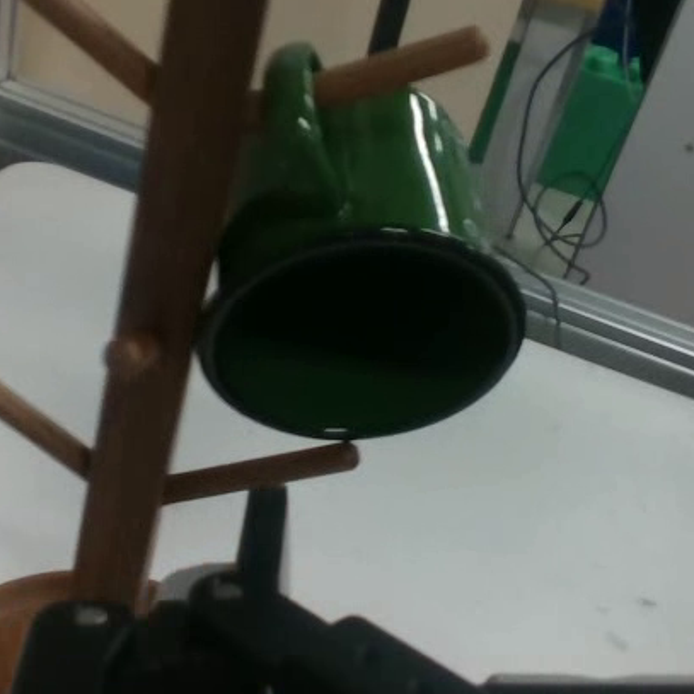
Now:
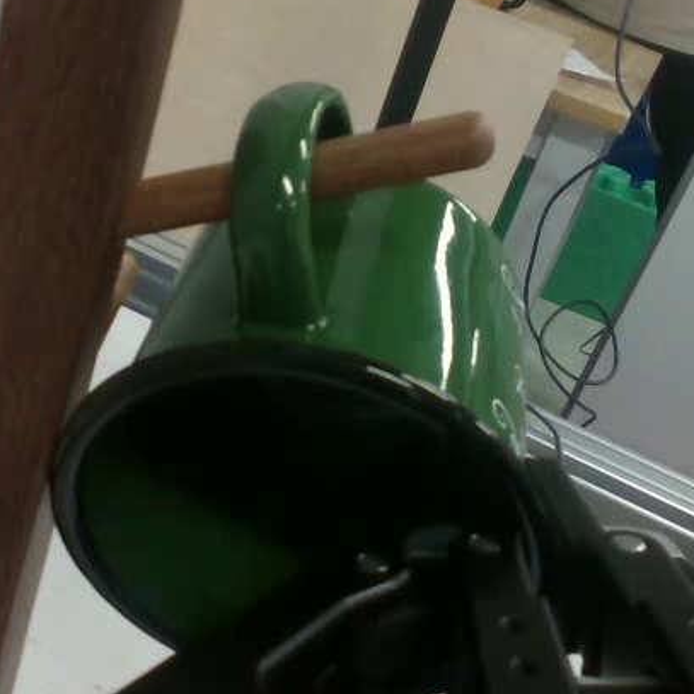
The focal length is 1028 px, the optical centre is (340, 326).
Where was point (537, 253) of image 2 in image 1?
[528, 131]
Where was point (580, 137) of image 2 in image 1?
[560, 18]
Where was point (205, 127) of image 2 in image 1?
hidden
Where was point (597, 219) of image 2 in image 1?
[586, 100]
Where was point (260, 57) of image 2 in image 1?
out of view
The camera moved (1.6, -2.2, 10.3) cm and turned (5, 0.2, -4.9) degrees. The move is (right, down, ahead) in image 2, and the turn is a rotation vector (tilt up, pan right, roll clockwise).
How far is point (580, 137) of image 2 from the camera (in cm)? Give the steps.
Match in image 1: (560, 18)
Lens distortion: small
With the camera's turn undone = (560, 18) rotated by (-5, -0.2, 4.9) degrees = (573, 133)
Shift in x = 573 - 580 = -7 px, too small to triangulate
Depth ≈ 95.9 cm
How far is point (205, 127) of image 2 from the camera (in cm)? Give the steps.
Match in image 1: hidden, so can't triangulate
Depth ≈ 98.5 cm
